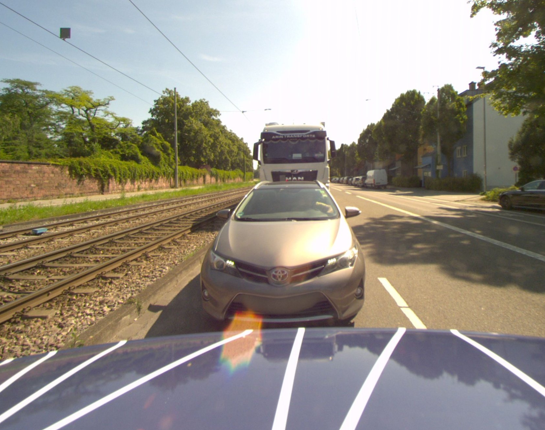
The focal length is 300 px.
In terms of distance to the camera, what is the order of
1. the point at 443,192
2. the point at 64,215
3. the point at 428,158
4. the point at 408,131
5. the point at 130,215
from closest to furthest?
the point at 64,215, the point at 130,215, the point at 443,192, the point at 428,158, the point at 408,131

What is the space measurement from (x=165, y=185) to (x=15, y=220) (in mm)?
23563

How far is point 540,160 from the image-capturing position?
58.4 feet

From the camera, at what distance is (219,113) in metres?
62.8

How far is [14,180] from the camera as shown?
16220 mm

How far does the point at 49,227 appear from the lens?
10799 mm

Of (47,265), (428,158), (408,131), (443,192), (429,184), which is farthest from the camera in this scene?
(408,131)

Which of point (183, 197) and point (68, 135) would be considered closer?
point (183, 197)

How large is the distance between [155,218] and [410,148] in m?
35.0

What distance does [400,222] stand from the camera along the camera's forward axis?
9.80 metres

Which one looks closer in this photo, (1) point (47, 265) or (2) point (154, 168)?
(1) point (47, 265)

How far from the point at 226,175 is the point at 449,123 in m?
44.8

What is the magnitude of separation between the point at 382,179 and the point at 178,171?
2592cm

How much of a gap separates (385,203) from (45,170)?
19203mm

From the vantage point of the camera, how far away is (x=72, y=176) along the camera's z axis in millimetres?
19754

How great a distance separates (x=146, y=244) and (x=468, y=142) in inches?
1317

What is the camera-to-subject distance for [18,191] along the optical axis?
1645 centimetres

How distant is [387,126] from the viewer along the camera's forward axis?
39.5 metres

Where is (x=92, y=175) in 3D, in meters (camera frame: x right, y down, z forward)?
(-11.87, -2.77, 21.07)

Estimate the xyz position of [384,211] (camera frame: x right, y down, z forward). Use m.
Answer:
(5.07, -0.17, 12.94)

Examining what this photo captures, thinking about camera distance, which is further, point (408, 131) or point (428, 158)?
point (408, 131)

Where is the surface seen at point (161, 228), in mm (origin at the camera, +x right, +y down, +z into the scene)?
(-3578, 380, 10307)

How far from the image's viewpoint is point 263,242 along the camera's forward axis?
3.41 metres
